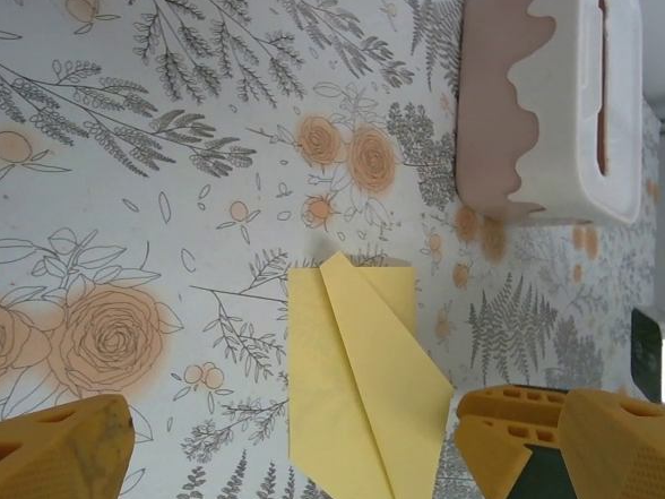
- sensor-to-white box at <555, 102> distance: 27.0 cm
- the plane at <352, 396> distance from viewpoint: 25.5 cm
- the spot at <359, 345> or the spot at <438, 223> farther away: The spot at <438, 223>
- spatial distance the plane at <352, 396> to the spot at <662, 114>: 78.1 cm
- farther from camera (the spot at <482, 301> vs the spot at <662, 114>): The spot at <662, 114>
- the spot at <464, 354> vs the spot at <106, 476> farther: The spot at <464, 354>
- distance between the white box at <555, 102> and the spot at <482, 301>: 15.4 cm
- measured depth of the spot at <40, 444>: 7.1 cm
